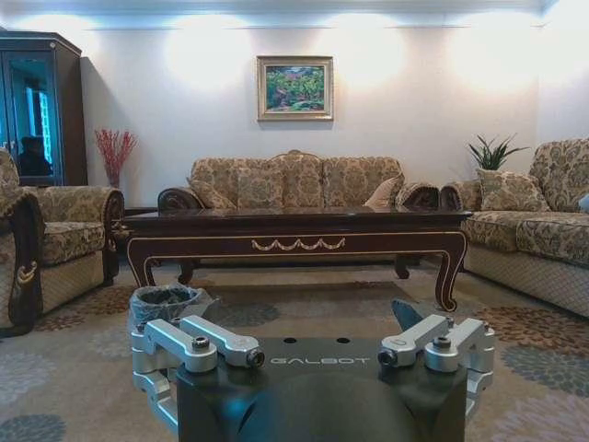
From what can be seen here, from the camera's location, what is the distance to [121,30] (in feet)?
11.90

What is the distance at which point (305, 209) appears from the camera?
2.12 meters

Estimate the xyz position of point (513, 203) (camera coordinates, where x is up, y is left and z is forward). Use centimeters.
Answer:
(13.6, -149.3, 239.0)

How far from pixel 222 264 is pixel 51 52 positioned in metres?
2.51

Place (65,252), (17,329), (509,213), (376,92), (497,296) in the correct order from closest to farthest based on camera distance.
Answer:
(17,329) < (65,252) < (497,296) < (509,213) < (376,92)

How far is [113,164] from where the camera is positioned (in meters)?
3.56

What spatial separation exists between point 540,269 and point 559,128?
2.50m

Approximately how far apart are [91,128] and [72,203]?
175.7 centimetres

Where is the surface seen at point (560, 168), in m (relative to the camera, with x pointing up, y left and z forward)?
(0.376, -1.843, 2.424)

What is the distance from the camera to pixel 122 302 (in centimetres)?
206.7

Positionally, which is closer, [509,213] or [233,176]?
[509,213]

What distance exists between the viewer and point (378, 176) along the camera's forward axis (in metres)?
3.48

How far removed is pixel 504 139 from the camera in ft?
12.57

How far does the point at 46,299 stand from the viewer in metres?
1.76

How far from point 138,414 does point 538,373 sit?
127.1cm

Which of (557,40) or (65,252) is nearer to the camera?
(65,252)

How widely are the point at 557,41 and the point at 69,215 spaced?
15.087 ft

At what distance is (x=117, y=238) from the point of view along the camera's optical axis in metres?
2.58

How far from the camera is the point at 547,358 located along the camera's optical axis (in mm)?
1294

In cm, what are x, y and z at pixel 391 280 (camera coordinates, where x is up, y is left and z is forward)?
(-39.3, -70.2, 248.2)

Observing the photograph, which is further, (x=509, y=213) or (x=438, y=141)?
(x=438, y=141)

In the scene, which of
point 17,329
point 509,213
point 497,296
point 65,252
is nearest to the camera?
point 17,329

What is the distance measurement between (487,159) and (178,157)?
123.59 inches
